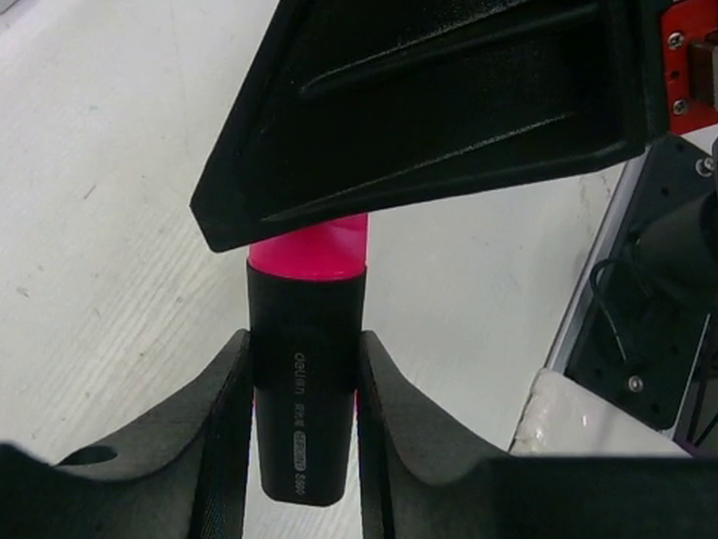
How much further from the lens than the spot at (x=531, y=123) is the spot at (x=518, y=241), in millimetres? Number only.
271
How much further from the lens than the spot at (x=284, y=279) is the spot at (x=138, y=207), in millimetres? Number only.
191
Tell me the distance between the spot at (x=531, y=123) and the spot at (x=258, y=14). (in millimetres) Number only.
319
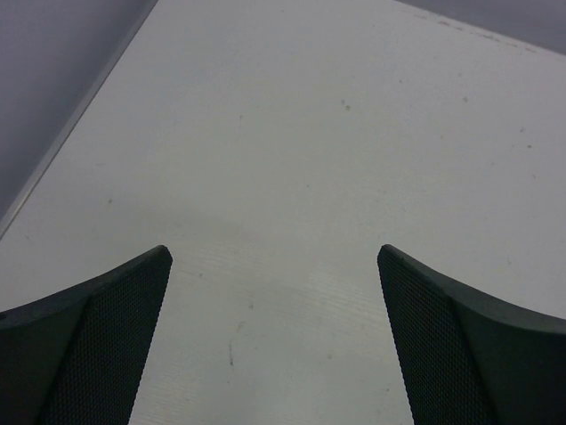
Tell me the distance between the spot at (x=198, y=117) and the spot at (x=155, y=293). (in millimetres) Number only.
341
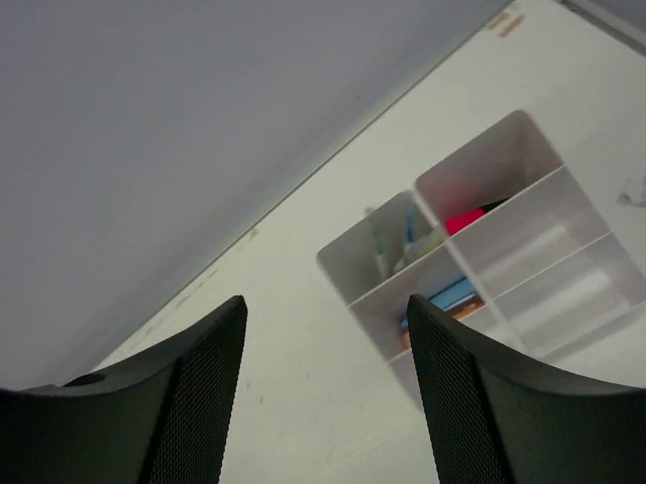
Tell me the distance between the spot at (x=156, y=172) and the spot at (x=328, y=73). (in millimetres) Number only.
235
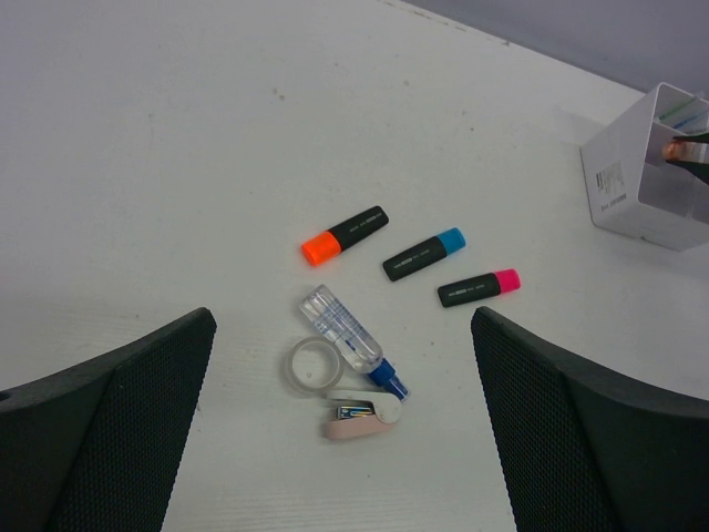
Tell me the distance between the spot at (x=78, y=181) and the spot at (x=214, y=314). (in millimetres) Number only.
169
